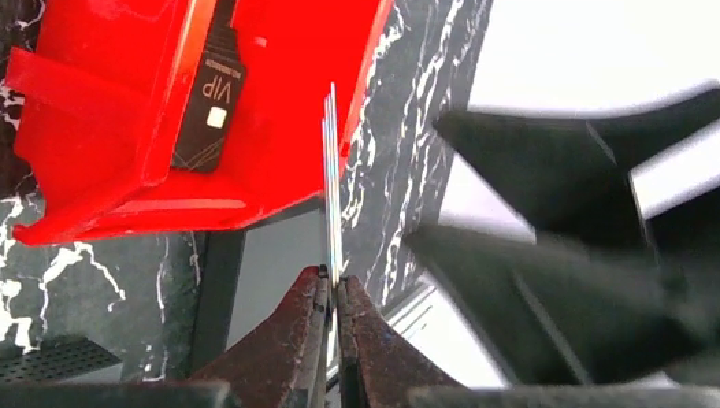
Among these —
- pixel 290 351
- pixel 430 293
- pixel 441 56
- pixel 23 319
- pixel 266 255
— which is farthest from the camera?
pixel 430 293

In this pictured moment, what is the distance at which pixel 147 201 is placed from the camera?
0.221 m

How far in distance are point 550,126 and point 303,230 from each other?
173mm

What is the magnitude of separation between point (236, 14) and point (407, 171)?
30.8cm

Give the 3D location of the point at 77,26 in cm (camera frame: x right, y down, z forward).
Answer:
(-9.3, -5.8, 19.1)

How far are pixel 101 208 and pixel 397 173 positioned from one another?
39.3cm

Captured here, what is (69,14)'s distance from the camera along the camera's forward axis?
0.635ft

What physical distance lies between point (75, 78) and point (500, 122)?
0.170m

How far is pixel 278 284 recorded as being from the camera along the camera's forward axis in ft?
1.217

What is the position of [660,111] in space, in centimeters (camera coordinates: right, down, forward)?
(13.0, -4.0, 26.0)

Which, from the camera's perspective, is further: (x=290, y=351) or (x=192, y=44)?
(x=192, y=44)

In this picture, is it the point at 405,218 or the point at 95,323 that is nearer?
the point at 95,323

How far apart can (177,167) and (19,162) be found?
0.217ft

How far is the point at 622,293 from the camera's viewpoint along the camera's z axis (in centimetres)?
18.5

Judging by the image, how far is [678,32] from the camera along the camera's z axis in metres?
0.574

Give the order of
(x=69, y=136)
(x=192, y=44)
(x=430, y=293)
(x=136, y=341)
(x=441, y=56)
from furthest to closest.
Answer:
(x=430, y=293), (x=441, y=56), (x=136, y=341), (x=69, y=136), (x=192, y=44)

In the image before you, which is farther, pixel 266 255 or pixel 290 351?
pixel 266 255

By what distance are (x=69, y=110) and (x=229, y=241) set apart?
0.153 meters

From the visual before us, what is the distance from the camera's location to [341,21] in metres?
0.267

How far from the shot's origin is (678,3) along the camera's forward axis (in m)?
0.569

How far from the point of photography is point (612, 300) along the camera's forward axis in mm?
187

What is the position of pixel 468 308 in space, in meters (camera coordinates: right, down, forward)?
(0.037, 0.036, 0.201)

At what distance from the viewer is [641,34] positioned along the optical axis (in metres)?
0.589
